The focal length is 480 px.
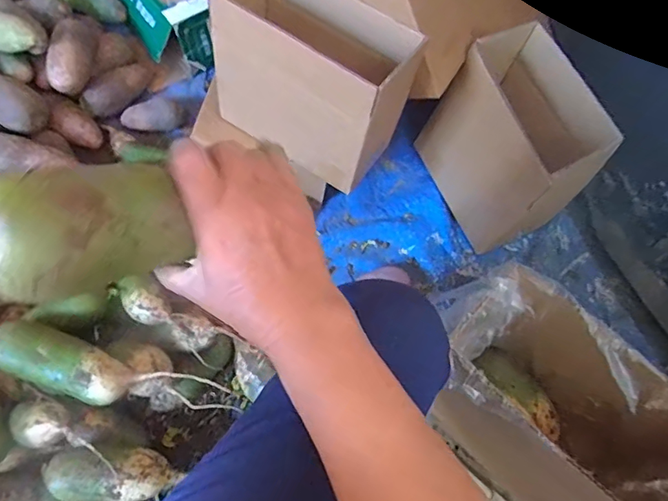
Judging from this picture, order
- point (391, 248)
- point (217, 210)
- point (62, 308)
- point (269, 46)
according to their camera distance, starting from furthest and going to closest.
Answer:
1. point (391, 248)
2. point (62, 308)
3. point (269, 46)
4. point (217, 210)

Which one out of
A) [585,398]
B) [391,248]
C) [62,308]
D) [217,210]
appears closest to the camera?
[217,210]

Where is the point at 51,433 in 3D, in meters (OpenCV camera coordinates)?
(-0.351, 0.228, 0.602)

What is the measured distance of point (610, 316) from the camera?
31.31 inches

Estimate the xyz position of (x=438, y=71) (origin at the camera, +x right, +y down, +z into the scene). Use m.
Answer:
(0.149, -0.255, 0.693)

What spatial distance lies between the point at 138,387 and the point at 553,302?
525 millimetres

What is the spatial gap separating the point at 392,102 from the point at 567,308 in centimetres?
37.7

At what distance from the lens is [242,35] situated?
644 millimetres

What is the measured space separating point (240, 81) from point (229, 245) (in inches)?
20.19

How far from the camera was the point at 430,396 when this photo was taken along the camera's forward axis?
0.360 metres

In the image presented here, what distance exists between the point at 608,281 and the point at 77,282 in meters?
0.820

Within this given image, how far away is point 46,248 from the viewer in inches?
8.63

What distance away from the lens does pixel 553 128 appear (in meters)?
0.690

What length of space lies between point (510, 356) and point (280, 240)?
0.426m

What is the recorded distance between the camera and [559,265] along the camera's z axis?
0.838 metres

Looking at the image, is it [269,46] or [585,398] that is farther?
[269,46]

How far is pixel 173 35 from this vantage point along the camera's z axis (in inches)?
35.87

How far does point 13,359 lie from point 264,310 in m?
0.536

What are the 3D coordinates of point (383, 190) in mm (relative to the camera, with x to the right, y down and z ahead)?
(91, -112, 895)

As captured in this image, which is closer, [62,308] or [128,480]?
[128,480]

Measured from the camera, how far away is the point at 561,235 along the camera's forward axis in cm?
83.6

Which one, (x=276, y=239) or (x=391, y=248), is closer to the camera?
(x=276, y=239)

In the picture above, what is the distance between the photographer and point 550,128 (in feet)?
2.276
